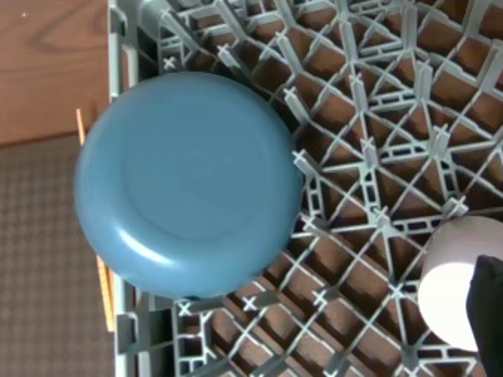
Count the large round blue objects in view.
There is one large round blue object.
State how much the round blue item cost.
Can't tell from the photo.
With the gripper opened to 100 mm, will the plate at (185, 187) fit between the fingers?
no
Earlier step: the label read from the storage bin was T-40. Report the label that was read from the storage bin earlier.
The storage bin's label was T-40.
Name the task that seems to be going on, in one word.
Dishwashing
